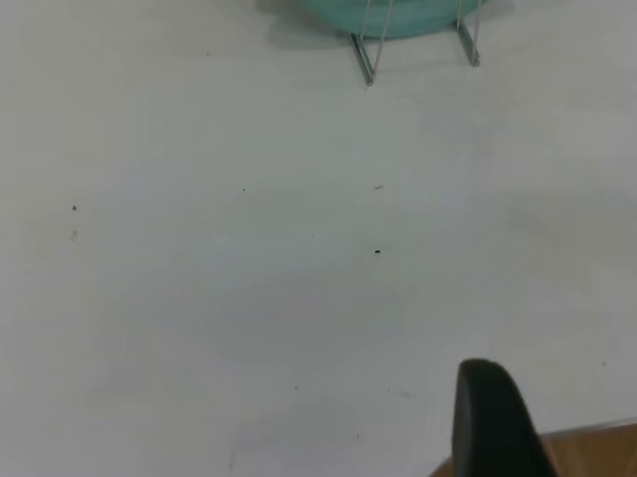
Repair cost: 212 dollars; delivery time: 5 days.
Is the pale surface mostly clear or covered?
mostly clear
Say the depth of the point near (364, 59). Report lengths in cm. Just the number.
54
Tell me the distance from the viewpoint to the point near (231, 255). Report lengths in cm. Just the number.
47
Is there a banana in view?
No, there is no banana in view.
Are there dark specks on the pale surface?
yes, a few
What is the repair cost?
The repair cost is 212 dollars.
